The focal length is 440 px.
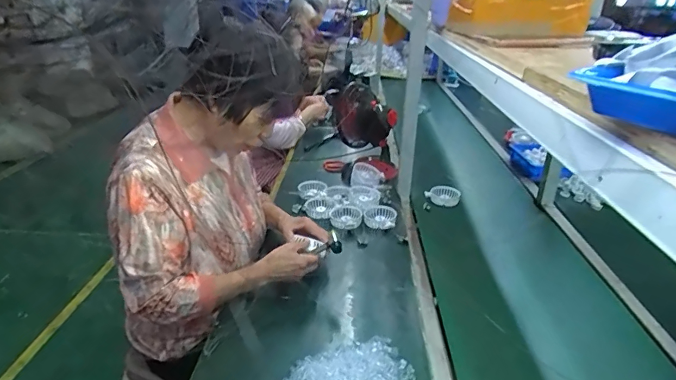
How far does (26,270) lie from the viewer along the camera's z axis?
2.240 m

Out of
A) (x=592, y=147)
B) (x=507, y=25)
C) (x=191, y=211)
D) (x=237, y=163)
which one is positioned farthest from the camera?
(x=237, y=163)

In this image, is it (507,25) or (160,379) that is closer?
(507,25)

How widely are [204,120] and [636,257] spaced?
1.165 meters

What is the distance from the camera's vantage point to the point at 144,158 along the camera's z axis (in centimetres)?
81.5

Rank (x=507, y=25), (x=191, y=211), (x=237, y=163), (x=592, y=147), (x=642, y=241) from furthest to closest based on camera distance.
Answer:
(x=642, y=241), (x=237, y=163), (x=191, y=211), (x=507, y=25), (x=592, y=147)

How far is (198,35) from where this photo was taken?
84.1 centimetres

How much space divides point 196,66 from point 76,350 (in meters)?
1.834

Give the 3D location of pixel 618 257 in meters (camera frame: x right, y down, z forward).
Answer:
(0.788, 0.190, 1.229)

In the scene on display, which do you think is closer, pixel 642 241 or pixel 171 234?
pixel 171 234

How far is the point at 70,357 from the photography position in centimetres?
203.7

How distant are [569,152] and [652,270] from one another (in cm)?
100.9

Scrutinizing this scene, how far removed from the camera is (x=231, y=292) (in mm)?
931

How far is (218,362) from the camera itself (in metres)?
0.828

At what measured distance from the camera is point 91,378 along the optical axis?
2021 mm

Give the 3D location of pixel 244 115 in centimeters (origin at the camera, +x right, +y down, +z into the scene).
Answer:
(-18.0, -14.4, 84.6)

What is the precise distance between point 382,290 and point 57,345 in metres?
1.832

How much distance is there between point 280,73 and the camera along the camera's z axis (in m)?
0.835

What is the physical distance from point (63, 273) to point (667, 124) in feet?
8.736

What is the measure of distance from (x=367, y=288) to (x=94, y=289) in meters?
1.807

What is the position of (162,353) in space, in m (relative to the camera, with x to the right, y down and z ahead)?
(-0.385, 0.360, 0.961)

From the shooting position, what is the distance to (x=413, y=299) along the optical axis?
0.965 meters
